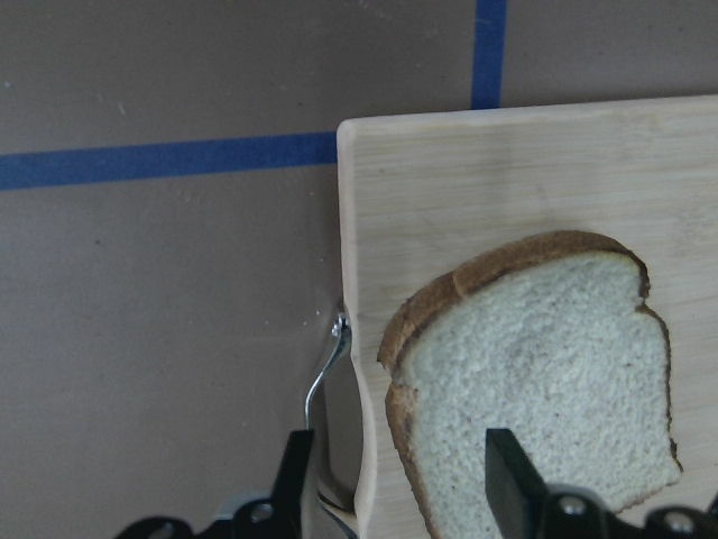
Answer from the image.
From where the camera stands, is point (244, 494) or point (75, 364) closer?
point (75, 364)
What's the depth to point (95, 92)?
14.2cm
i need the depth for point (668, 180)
17.5cm
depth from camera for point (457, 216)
16.5cm
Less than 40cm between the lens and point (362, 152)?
yes
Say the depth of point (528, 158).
16.2cm
